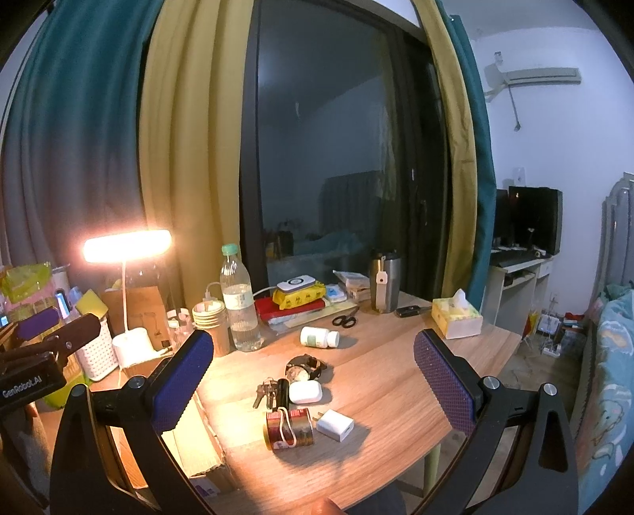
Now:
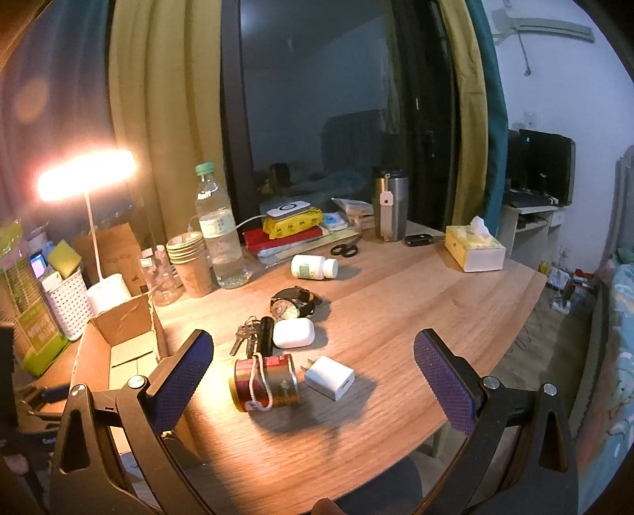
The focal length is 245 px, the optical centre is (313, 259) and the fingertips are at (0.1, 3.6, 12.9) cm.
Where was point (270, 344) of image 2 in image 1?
[287, 400]
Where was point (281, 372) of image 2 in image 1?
[301, 421]
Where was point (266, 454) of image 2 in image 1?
[288, 480]
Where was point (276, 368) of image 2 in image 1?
[298, 418]
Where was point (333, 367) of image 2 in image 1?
[338, 418]
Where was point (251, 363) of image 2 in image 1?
[279, 415]
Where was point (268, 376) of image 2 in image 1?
[292, 424]
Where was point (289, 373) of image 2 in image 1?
[308, 422]
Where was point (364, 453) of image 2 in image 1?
[362, 478]
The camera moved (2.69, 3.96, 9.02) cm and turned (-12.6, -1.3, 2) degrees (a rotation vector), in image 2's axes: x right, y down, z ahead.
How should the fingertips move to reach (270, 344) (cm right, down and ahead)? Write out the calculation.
Match in image 1: (287, 400)
Lens distortion: noticeable, but triangulation still works here
Without the rotation = (287, 400) rotated by (12.6, 1.3, -2) degrees = (298, 336)
Disparity in x = 298 - 270 = 28 px
Pixels from centre = 298 - 313 = -15 px
Depth = (focal length × move right - pixels from centre × move ahead) / disparity = (245 × 2.69 - (-15) × 9.02) / 28 = (659.05 - (-135.3)) / 28 = 794.35 / 28 = 28.4 cm
Right of the camera ≈ -5.3 cm
Down from the camera ≈ 10.5 cm
Offset = (right, down, depth) - fingertips = (-5.3, 10.5, 28.4) - (0.1, 3.6, 12.9) = (-5.4, 6.9, 15.5) cm
Is that point where the fingertips would close? no
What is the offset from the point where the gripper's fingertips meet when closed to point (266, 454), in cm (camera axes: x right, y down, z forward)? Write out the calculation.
Match in image 1: (288, 480)
Lens distortion: too large to triangulate
Depth by eye ≈ 16.8 cm
Right of the camera ≈ -4.3 cm
Down from the camera ≈ 18.0 cm
Offset = (right, down, depth) - fingertips = (-4.3, 18.0, 16.8) - (0.1, 3.6, 12.9) = (-4.4, 14.4, 3.9) cm
Is that point where the fingertips would close? no
